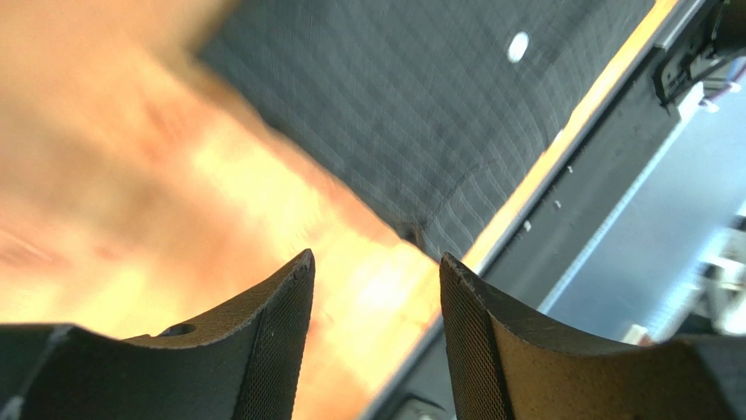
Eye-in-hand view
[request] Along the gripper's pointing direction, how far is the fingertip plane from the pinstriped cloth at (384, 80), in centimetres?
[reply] 10.4 centimetres.
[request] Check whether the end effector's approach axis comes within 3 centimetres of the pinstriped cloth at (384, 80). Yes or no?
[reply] Yes.
